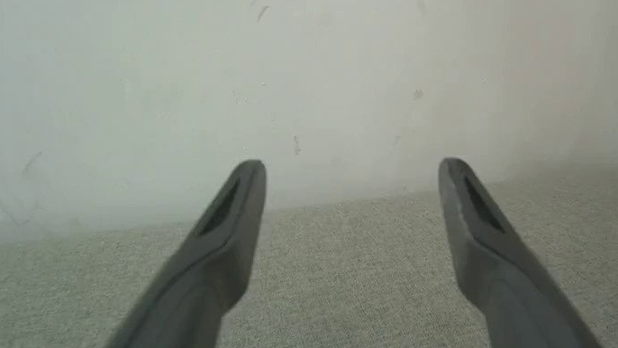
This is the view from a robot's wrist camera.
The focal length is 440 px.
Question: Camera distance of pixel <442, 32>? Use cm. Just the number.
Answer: 40.6

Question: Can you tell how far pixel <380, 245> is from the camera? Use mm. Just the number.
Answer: 286

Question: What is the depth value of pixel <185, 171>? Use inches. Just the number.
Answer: 17.0

